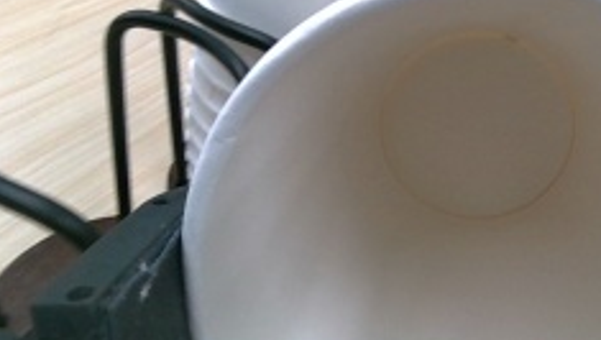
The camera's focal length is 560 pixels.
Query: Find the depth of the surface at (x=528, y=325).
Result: 10.4 centimetres
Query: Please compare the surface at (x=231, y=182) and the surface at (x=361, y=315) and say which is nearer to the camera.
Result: the surface at (x=231, y=182)
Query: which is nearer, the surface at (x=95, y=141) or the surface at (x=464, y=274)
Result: the surface at (x=464, y=274)
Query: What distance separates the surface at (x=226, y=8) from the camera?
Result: 21.4 centimetres
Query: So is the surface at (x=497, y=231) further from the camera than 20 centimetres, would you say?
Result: no
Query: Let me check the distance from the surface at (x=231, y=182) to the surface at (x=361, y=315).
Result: 4.3 centimetres
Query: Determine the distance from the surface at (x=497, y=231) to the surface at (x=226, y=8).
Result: 13.5 centimetres
